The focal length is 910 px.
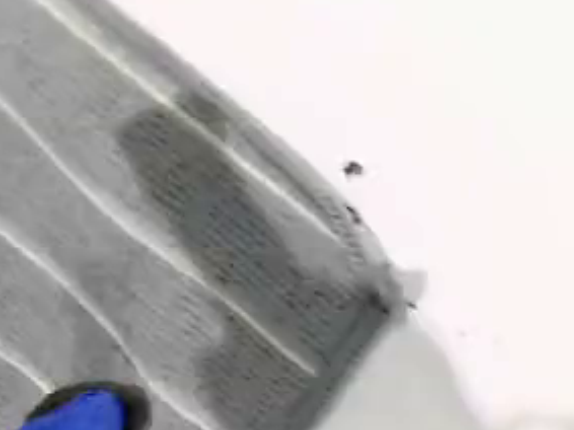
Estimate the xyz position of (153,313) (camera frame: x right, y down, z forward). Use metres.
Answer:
(-0.026, 0.019, 0.174)

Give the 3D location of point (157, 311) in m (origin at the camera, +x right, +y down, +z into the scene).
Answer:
(-0.025, 0.018, 0.173)

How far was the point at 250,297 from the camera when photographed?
0.545ft

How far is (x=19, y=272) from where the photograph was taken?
0.600 feet

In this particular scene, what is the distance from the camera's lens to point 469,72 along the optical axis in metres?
0.146

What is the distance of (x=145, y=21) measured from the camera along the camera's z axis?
164 mm

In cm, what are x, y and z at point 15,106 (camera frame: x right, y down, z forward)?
(-5.3, -2.1, 17.7)

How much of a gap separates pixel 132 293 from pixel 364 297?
0.150ft

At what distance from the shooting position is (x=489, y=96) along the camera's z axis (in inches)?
5.75

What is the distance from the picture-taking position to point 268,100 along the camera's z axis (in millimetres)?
158

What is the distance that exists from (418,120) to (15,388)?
0.330ft

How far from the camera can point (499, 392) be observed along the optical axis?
0.152 meters

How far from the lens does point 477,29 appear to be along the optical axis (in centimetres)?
14.5

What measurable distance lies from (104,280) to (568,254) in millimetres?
84

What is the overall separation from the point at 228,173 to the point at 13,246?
5.1 cm

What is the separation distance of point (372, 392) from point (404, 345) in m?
0.011

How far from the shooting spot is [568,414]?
0.149m
